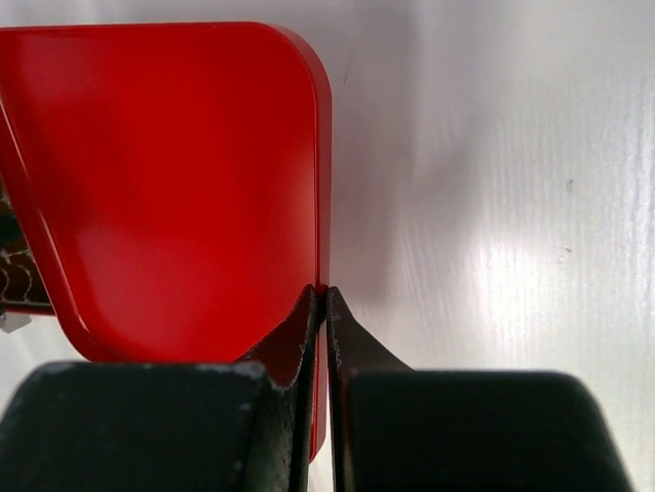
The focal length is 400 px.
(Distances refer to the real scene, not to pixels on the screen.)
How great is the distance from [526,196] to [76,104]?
0.684ft

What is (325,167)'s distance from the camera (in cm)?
14.1

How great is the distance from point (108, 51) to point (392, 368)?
0.572 ft

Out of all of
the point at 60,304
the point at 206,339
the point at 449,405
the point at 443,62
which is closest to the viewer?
the point at 449,405

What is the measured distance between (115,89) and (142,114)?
0.016m

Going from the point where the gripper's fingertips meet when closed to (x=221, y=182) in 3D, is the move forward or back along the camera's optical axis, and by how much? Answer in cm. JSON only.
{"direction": "forward", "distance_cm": 2.7}

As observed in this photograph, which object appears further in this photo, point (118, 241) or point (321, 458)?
point (321, 458)

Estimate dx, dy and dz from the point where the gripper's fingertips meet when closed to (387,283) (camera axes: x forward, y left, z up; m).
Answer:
(0.073, -0.035, -0.003)

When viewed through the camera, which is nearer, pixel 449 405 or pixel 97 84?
pixel 449 405

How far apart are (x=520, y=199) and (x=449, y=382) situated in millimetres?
163

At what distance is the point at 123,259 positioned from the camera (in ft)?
0.711

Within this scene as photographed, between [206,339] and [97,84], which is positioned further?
[206,339]

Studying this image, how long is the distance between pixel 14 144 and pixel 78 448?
0.776 ft

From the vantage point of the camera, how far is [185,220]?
0.192 m

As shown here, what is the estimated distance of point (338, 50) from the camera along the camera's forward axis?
7.46 inches

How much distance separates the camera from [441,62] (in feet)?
0.559

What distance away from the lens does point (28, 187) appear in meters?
0.213

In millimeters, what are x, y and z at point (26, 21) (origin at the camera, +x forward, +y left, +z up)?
(284, 216, 160)

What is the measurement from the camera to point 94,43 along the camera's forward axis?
0.553 ft

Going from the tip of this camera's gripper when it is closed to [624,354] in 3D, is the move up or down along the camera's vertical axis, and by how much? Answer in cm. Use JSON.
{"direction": "down", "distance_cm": 3.1}

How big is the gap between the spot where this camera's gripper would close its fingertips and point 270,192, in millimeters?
50

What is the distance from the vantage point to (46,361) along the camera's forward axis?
0.484 meters

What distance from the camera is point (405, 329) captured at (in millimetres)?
227

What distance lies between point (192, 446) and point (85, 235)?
0.223m

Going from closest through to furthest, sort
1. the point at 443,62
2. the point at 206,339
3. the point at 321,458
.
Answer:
the point at 443,62 → the point at 206,339 → the point at 321,458

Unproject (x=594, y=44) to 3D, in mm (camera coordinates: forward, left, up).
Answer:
(145, -97, 73)

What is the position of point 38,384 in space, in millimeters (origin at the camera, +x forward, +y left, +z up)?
(33, 24, -12)
